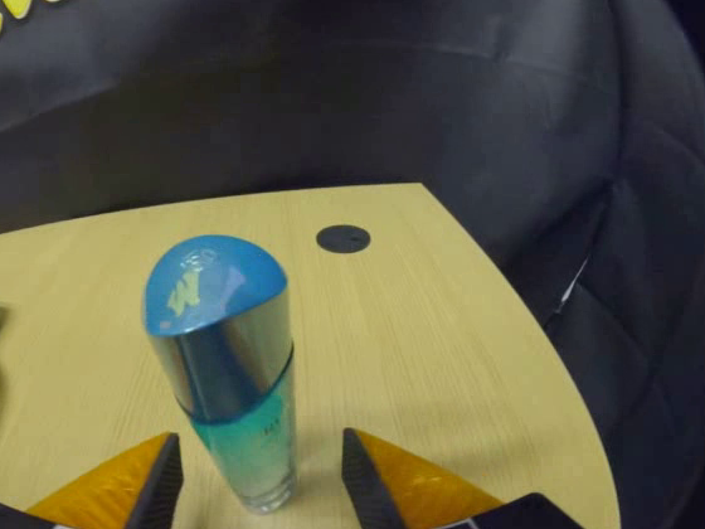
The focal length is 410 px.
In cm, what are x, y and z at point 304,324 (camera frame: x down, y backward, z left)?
(5.7, -35.0, 4.0)

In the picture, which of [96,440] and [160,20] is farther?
[160,20]

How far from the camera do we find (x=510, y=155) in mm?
675

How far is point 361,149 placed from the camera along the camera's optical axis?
629mm

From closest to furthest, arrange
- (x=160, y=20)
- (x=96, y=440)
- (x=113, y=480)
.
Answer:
(x=113, y=480)
(x=96, y=440)
(x=160, y=20)

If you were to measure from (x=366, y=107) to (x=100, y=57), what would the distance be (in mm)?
407

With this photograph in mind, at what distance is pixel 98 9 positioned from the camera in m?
0.409

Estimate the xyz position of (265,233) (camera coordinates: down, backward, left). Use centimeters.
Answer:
(-4.4, -49.1, 10.3)

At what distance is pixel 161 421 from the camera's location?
9.85 inches

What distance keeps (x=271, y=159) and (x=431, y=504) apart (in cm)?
59.6

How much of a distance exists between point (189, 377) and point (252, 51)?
0.566 metres

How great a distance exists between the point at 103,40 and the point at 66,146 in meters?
0.209

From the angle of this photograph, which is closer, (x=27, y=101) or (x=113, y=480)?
(x=113, y=480)

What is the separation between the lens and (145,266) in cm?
43.0

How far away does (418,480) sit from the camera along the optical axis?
113 millimetres

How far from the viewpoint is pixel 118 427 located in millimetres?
242

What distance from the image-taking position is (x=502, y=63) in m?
0.571
